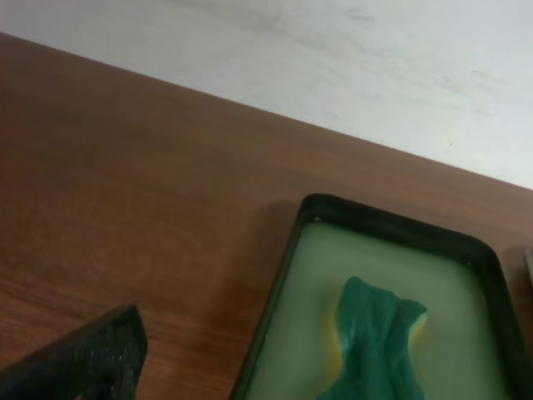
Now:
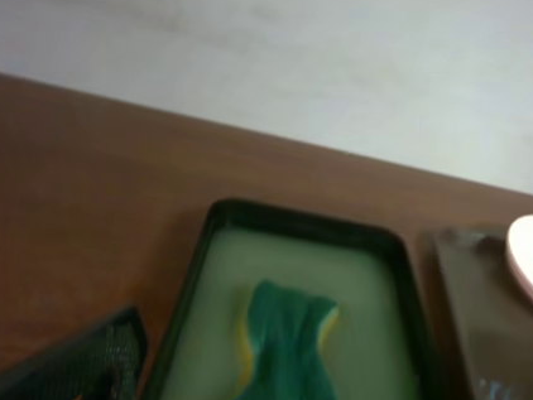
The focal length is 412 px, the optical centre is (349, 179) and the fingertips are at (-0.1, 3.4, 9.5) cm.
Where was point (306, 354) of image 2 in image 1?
[395, 356]
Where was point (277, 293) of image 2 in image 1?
[367, 290]
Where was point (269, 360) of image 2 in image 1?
[359, 356]
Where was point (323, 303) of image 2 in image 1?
[413, 306]
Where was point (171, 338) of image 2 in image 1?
[264, 324]
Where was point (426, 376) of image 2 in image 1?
[520, 398]
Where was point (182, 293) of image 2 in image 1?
[276, 281]
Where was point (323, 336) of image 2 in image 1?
[412, 340]
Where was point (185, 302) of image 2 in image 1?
[277, 290]
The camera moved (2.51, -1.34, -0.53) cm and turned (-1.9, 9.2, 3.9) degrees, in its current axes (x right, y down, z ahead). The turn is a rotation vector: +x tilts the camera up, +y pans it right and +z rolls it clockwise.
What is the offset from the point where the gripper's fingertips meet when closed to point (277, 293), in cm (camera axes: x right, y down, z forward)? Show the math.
In image 1: (367, 290)
Lens distortion: small
With the camera's turn undone = (367, 290) rotated by (1.9, -9.2, -3.9) degrees = (308, 277)
Shift in x = 308 - 277 = 31 px
Pixels from centre = 308 - 349 = -41 px
Depth = (focal length × move right - pixels from centre × move ahead) / shift = (412 × 2.51 - (-41) × (-0.53)) / 31 = (1034.12 - 21.73) / 31 = 1012.39 / 31 = 32.7 cm
Right of the camera = (x - centre x) × depth / focal length = (277 - 349) × 32.7 / 412 = -5.7 cm
Down from the camera = (y - centre y) × depth / focal length = (293 - 179) × 32.7 / 412 = 9.0 cm
From the fingertips = (right, down, depth) - fingertips = (-5.7, 9.0, 32.7) - (-0.1, 3.4, 9.5) = (-5.6, 5.6, 23.2) cm
If I closed now, would that point be between the fingertips? no
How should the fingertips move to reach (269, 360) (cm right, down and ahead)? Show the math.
In image 1: (359, 356)
Lens distortion: small
With the camera's turn undone = (359, 356) rotated by (1.9, -9.2, -3.9) degrees = (304, 342)
Shift in x = 304 - 269 = 35 px
Pixels from centre = 304 - 349 = -45 px
Depth = (focal length × move right - pixels from centre × move ahead) / shift = (412 × 2.51 - (-45) × (-0.53)) / 35 = (1034.12 - 23.85) / 35 = 1010.27 / 35 = 28.9 cm
Right of the camera = (x - centre x) × depth / focal length = (269 - 349) × 28.9 / 412 = -5.6 cm
Down from the camera = (y - centre y) × depth / focal length = (360 - 179) × 28.9 / 412 = 12.7 cm
From the fingertips = (right, down, depth) - fingertips = (-5.6, 12.7, 28.9) - (-0.1, 3.4, 9.5) = (-5.5, 9.3, 19.4) cm
If I closed now, would that point be between the fingertips? no
